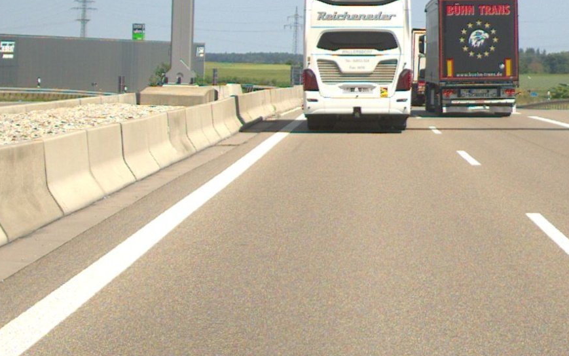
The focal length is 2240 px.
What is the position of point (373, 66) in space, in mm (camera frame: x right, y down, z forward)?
(2029, -2520, 50986)

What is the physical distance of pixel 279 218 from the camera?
72.1ft

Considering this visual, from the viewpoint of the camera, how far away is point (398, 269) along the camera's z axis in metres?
16.7

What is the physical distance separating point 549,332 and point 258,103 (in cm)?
4396

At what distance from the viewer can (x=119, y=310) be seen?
45.6ft

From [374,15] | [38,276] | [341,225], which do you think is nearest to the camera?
[38,276]

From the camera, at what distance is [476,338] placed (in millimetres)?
12594

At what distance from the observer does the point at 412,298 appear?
14621 mm

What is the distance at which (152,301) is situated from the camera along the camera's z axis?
47.4 feet

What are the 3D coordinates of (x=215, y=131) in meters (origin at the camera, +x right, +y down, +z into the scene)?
(-1.28, -0.86, 41.68)

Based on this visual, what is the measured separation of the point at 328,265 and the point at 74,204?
6134 mm

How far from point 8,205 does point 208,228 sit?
2074mm

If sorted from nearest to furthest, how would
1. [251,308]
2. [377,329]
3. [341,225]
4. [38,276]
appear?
[377,329] < [251,308] < [38,276] < [341,225]

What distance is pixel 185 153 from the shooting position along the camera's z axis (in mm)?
34706

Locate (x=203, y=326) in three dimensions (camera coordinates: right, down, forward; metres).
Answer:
(-0.47, 0.85, 13.05)

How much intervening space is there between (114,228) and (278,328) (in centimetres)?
780

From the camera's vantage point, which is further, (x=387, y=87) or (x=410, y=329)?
(x=387, y=87)

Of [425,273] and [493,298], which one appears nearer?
[493,298]

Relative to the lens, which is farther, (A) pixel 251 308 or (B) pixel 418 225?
(B) pixel 418 225

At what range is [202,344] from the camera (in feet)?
40.0

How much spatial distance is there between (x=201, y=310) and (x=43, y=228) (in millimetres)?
6693

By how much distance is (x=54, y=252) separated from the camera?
59.9ft

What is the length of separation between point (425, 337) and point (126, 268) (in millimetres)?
4657
